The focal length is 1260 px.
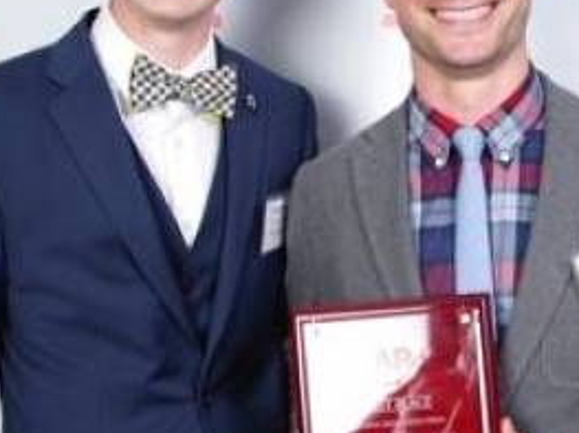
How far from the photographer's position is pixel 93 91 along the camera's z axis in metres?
1.66

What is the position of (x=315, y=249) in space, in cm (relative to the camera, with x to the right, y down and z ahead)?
(4, 4, 167)

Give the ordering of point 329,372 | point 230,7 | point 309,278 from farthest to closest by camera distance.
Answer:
point 230,7
point 309,278
point 329,372

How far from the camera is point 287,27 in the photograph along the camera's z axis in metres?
2.25

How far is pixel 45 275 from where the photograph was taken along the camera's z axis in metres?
1.62

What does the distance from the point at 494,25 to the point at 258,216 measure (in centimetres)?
42

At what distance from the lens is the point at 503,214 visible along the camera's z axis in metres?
1.55

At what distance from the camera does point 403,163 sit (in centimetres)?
161

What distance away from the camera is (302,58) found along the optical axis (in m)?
2.26

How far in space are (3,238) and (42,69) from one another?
0.23 metres

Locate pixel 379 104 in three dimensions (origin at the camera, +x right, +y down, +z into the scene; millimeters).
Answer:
(160, -198, 2235)

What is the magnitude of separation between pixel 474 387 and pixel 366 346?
0.43ft

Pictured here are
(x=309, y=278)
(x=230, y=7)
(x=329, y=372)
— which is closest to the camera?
(x=329, y=372)

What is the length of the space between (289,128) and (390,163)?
258mm

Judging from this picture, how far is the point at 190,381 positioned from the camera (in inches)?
64.4

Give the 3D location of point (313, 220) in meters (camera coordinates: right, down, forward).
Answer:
(0.03, 0.01, 1.68)

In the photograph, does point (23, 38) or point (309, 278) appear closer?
point (309, 278)

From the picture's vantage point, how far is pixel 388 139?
1646 millimetres

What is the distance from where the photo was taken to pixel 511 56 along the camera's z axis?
1.61 m

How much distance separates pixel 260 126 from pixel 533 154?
1.34ft

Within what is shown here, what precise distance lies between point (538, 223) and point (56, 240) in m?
0.59

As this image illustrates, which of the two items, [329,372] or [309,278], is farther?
[309,278]
